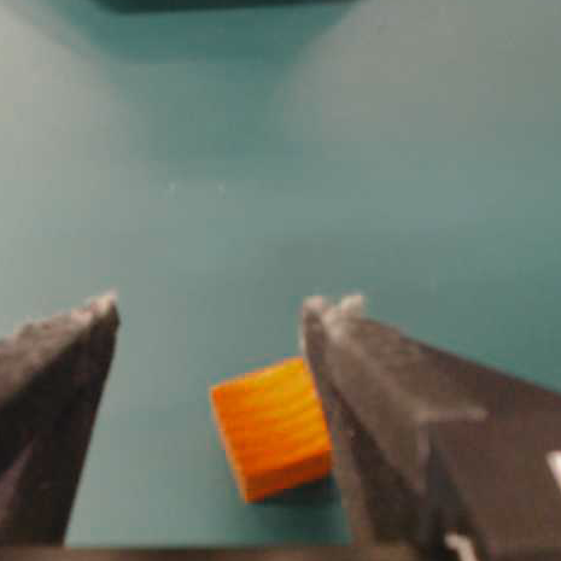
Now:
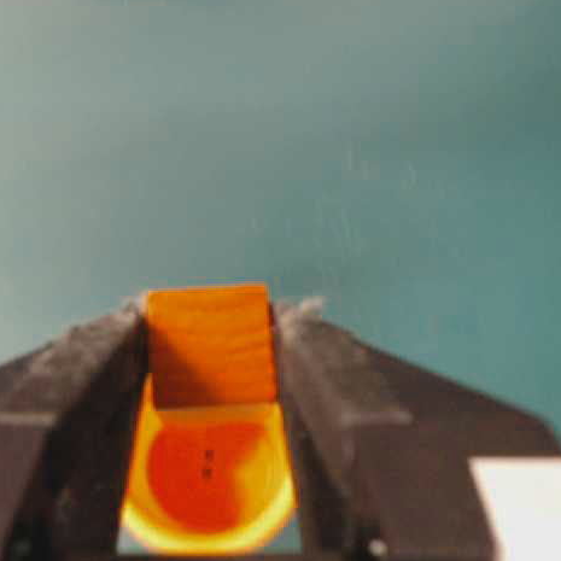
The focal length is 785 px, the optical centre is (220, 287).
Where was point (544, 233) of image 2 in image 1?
out of view
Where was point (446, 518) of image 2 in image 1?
on the gripper
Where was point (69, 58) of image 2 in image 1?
[79, 271]
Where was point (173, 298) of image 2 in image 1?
moved
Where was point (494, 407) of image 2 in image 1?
on the gripper
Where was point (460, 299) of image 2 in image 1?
out of view
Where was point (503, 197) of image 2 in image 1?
out of view
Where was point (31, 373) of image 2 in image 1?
on the gripper
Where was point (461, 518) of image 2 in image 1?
on the gripper
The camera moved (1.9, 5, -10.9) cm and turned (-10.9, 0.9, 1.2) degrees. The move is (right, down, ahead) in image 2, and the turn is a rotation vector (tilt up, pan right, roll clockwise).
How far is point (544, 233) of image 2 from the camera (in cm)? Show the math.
In image 1: out of view, so can't triangulate
Estimated depth: about 30.7 cm
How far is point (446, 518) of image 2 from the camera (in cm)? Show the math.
In image 1: it moves with the camera, so can't triangulate
Estimated depth: about 7.3 cm
